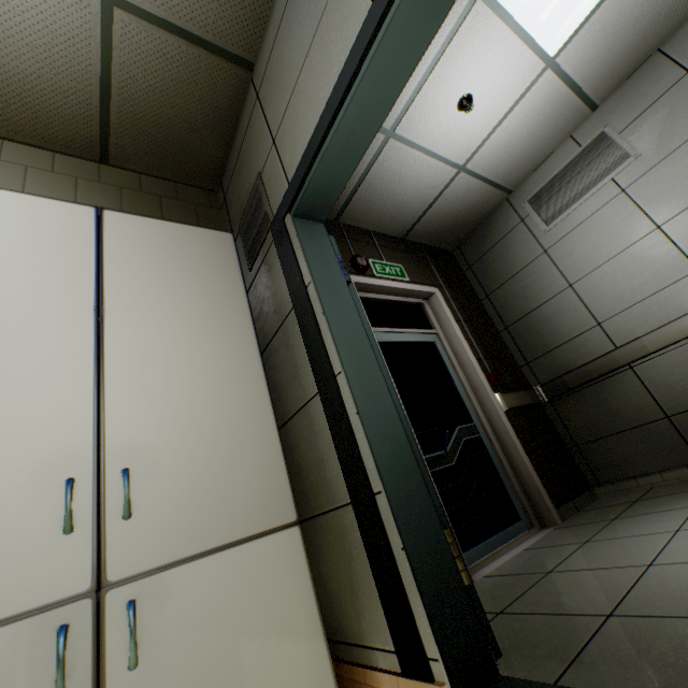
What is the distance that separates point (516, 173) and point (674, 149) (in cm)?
130

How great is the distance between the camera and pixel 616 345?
130 inches

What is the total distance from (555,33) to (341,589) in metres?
3.99

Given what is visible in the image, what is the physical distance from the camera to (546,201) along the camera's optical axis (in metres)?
3.79

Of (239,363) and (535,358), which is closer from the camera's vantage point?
(239,363)

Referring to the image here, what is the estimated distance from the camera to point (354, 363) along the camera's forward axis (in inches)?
58.9

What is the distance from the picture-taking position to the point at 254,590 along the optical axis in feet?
3.55

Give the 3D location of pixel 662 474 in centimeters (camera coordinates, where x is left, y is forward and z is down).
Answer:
(-279, 301, 114)

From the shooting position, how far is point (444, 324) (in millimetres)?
3805

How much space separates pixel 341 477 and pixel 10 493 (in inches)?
41.0

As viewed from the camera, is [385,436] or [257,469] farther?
[385,436]

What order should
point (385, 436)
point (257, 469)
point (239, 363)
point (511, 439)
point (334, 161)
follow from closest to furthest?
point (257, 469) < point (385, 436) < point (239, 363) < point (334, 161) < point (511, 439)

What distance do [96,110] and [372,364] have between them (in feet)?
7.92

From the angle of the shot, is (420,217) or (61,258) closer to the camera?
(61,258)

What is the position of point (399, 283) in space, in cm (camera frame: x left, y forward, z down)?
(-58, 363, -64)

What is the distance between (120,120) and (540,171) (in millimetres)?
4036

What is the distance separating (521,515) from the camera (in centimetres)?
296

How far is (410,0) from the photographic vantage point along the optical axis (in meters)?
1.19

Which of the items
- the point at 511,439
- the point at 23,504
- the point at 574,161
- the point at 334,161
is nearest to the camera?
the point at 23,504

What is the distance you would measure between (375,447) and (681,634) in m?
1.05

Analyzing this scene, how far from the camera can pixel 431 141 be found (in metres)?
3.15

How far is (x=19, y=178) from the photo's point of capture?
210 centimetres

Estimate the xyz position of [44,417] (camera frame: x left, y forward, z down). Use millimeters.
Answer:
(912, 1048, 224)
